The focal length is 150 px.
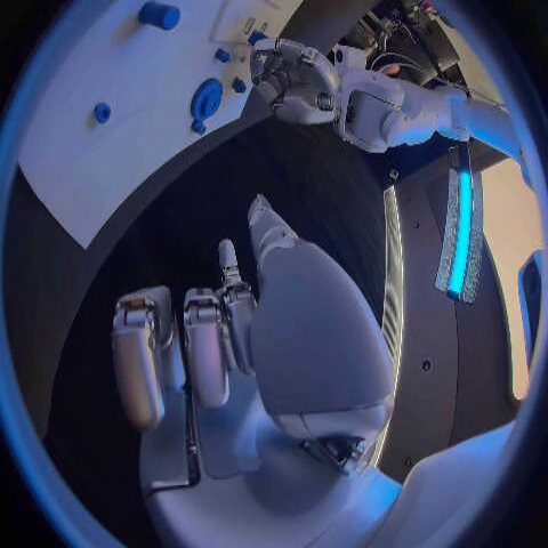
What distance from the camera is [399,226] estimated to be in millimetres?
1686

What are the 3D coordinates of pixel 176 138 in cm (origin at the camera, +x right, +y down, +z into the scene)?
(-15.0, -17.4, 18.3)

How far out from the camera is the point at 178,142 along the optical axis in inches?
7.61

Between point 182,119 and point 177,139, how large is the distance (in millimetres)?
33

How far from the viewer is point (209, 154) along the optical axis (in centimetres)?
33.0

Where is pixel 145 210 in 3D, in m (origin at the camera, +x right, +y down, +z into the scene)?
(-0.239, -0.098, 0.229)

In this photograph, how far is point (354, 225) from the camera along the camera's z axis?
1247 millimetres

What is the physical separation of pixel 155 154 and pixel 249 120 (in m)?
0.351

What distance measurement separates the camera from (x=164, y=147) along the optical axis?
0.571 ft

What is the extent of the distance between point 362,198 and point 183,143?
6.130 ft

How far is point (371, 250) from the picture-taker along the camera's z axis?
1.374 meters

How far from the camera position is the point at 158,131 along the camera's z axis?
140mm

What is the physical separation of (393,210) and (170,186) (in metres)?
2.795

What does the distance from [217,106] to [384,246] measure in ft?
6.956

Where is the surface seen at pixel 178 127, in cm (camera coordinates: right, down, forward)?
(-13.9, -17.9, 16.9)

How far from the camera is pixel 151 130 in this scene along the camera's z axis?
128mm

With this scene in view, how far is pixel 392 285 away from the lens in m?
1.373
